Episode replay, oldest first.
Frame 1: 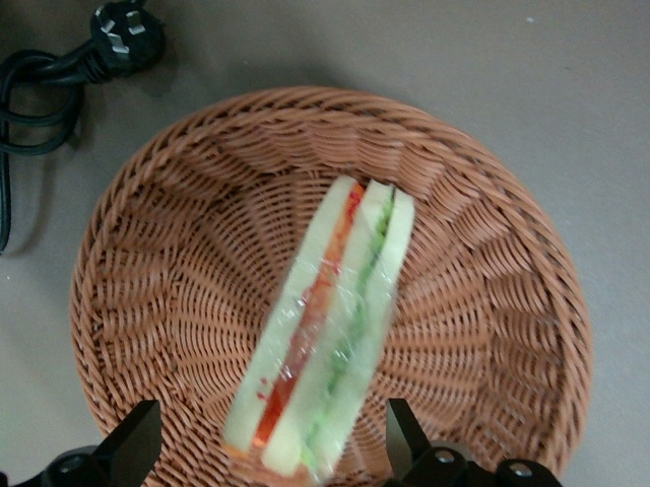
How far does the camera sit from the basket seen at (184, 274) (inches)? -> around 10.1 inches
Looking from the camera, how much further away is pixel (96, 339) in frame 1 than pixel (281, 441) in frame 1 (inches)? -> around 1.4 inches
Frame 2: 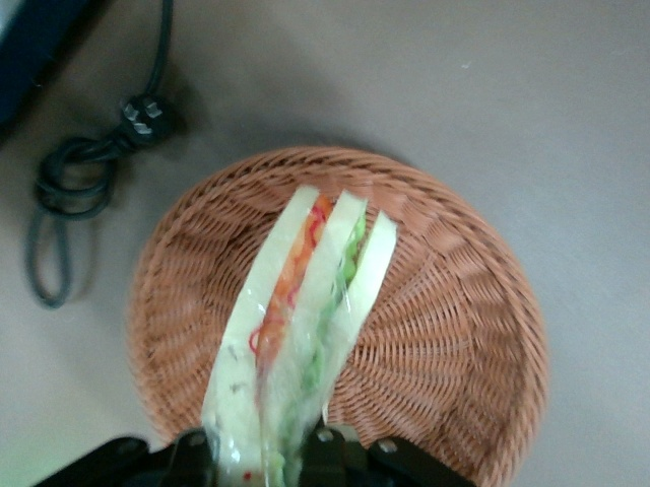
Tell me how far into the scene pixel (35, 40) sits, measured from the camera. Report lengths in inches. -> around 9.6 inches
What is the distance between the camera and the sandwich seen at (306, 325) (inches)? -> around 5.1 inches
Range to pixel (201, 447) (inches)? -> around 4.2 inches
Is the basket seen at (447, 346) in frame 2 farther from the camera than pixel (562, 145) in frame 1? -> yep
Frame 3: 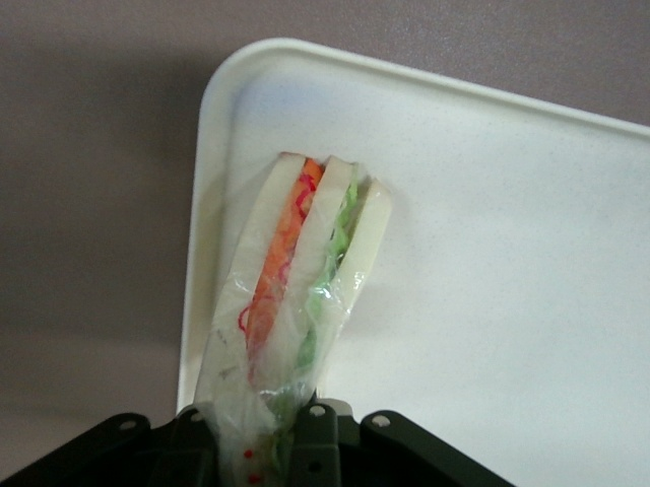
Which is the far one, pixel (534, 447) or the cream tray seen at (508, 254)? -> pixel (534, 447)
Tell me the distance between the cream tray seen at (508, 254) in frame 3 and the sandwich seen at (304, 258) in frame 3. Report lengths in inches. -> around 4.6 inches
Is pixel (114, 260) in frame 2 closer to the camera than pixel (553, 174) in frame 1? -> nope
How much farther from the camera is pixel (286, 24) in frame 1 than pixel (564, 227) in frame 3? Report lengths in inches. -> 1.6 inches
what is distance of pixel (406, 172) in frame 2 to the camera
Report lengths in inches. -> around 9.5 inches
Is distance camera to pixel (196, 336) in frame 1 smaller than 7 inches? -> nope
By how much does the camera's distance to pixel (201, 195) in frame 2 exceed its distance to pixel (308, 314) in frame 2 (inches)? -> around 5.1 inches
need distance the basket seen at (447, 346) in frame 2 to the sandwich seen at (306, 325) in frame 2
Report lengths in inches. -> around 7.7 inches
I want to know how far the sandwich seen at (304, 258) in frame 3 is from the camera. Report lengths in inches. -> around 5.6 inches
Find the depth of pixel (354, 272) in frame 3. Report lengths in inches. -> around 6.1 inches
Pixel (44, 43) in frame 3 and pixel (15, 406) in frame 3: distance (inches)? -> around 8.0 inches
